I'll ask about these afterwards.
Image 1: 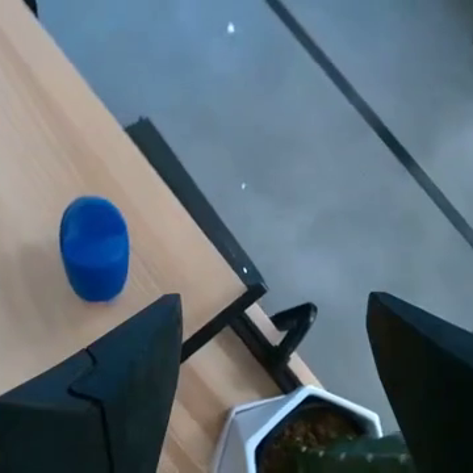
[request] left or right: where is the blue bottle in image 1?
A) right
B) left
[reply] B) left
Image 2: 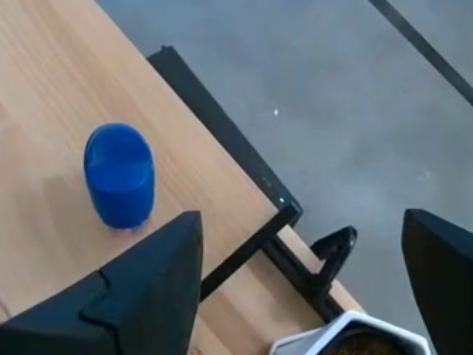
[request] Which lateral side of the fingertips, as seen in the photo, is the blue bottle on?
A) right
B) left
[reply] B) left
